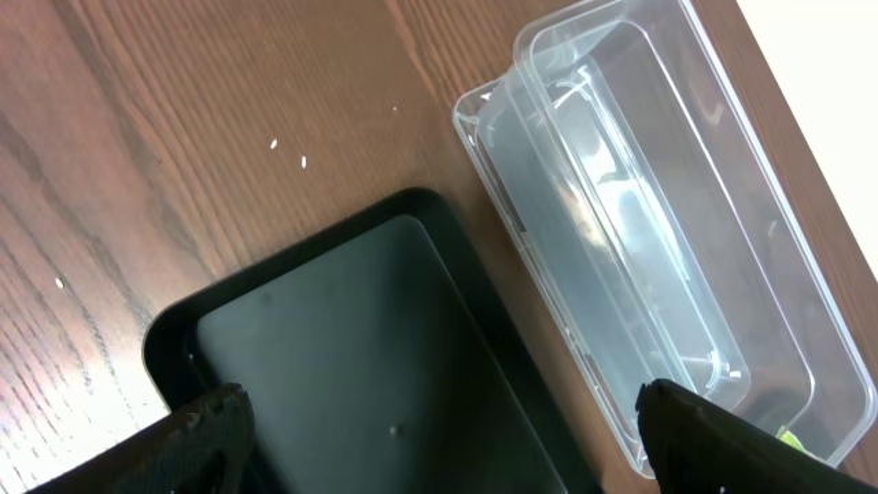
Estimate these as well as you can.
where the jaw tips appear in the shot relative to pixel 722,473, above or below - Above.
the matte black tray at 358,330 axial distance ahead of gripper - 0.168 meters.
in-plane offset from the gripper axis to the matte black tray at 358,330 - 0.054 meters to the left; 0.105 meters down.
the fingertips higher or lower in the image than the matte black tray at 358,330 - Lower.
